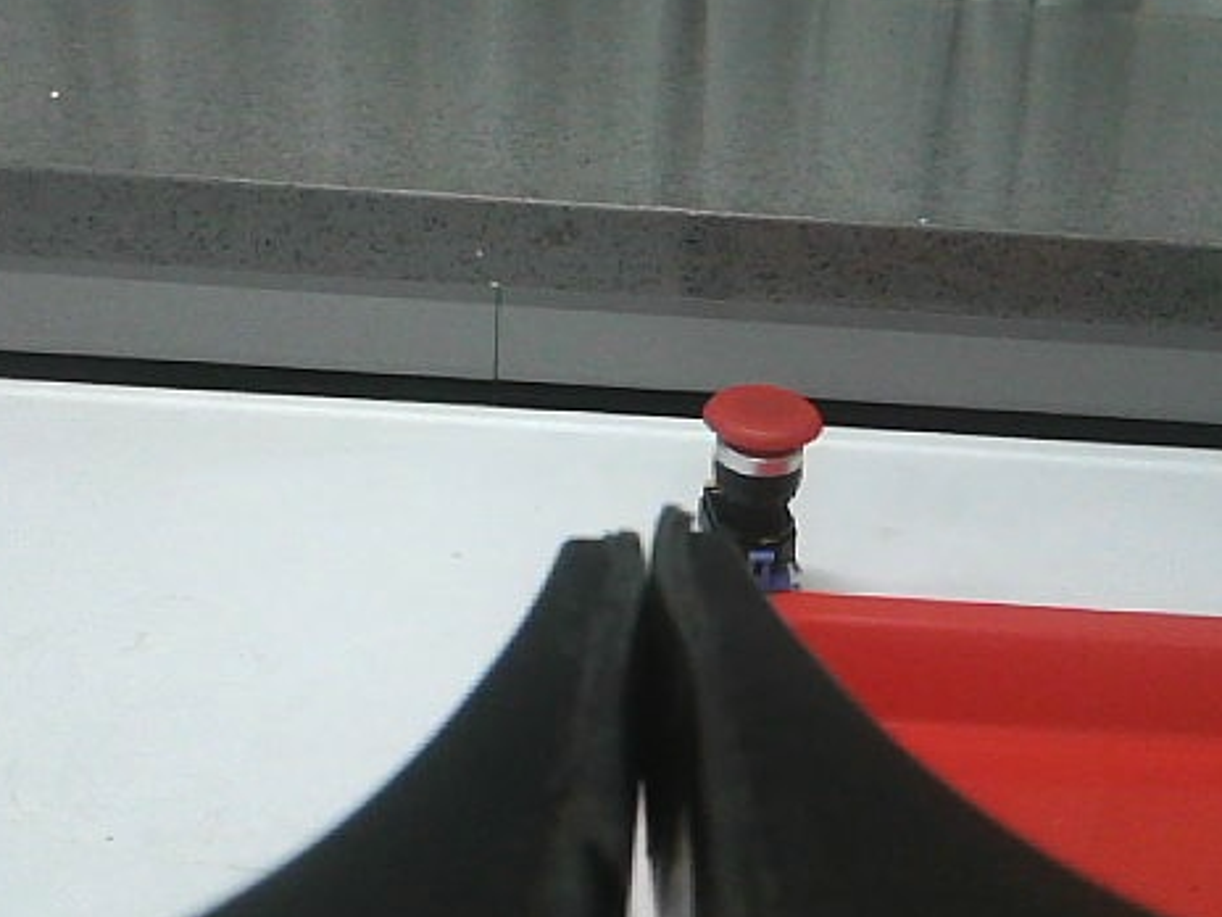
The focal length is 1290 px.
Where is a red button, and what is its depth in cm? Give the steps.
Pixel: (754, 417)
Edge pixels: (707, 420), (820, 420)
Span in the image = 820 − 707 = 113 px
Actual span ≈ 3.6 cm
Depth = focal length × actual span ÷ span in the image = 1290 × 3.6 ÷ 113 = 41.1 cm
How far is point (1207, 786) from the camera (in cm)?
37.7
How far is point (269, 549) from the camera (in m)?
0.457
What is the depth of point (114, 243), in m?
0.539
